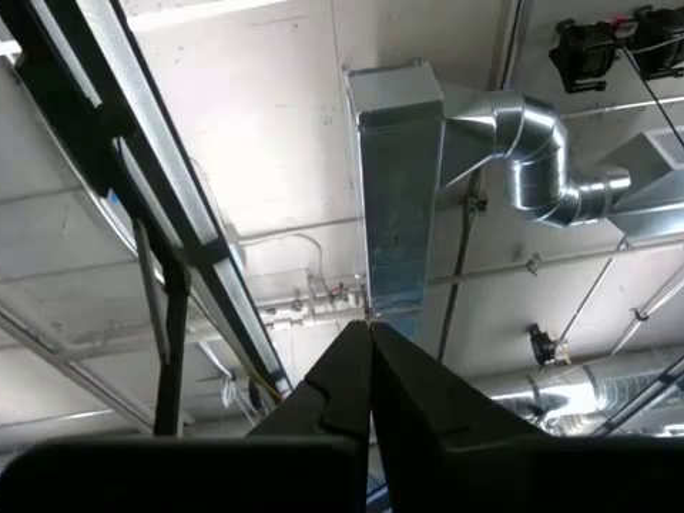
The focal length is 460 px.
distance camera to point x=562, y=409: 11.8 ft.
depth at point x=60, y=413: 10.3 ft.
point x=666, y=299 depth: 10.0 ft.
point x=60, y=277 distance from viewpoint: 7.1 ft.
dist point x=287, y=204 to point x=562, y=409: 9.4 ft.
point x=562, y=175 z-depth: 5.8 ft.
